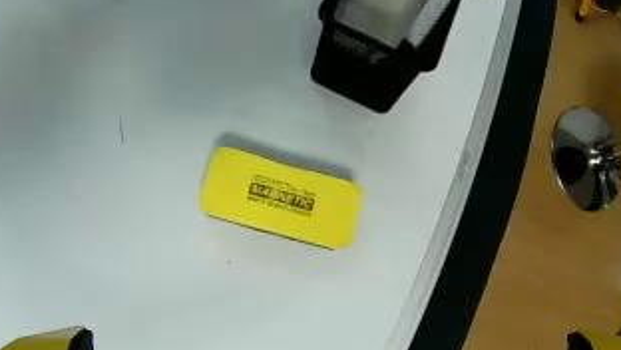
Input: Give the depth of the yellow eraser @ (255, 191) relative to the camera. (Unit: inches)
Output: roughly 11.1 inches
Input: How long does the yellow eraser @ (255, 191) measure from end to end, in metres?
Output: roughly 0.109 metres
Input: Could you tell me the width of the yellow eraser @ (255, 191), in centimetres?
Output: roughly 4.7 centimetres
